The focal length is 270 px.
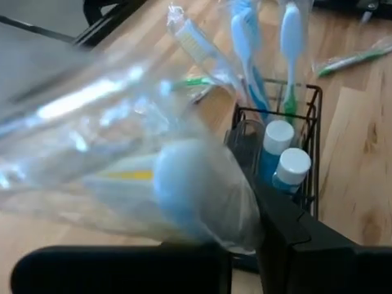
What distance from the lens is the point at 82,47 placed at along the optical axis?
1.535ft

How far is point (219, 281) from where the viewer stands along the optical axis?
1.52 inches

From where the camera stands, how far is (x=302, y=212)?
0.072 meters

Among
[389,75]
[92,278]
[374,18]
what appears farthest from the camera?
[374,18]

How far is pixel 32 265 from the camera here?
37 mm

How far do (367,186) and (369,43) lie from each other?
0.899 feet

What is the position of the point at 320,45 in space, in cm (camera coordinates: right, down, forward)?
(20.7, -16.9, 42.6)

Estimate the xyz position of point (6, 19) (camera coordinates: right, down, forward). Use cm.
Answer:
(-160.0, -108.5, 235.7)

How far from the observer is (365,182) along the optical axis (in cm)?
28.4

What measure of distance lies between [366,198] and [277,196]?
250 mm

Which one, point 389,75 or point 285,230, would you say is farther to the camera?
point 389,75

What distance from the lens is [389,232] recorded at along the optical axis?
0.252 meters

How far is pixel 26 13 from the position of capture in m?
2.437

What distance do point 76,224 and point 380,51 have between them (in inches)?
19.40

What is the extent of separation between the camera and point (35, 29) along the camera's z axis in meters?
2.227

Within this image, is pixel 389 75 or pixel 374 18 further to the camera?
pixel 374 18

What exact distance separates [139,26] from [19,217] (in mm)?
374
